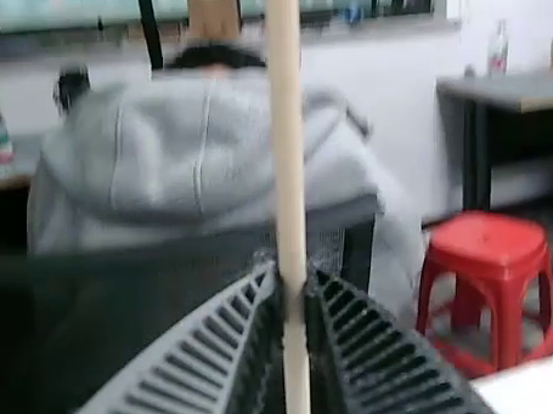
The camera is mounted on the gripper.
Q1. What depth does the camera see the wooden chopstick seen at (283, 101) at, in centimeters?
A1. Maybe 11.0 centimeters.

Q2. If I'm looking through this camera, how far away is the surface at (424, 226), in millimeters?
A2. I'd estimate 1650 millimeters.

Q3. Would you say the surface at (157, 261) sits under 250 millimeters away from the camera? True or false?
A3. false

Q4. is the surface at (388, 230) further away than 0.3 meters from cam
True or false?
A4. true

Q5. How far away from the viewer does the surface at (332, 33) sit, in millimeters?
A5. I'd say 1419 millimeters.

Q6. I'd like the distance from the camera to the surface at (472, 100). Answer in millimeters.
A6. Around 1458 millimeters.

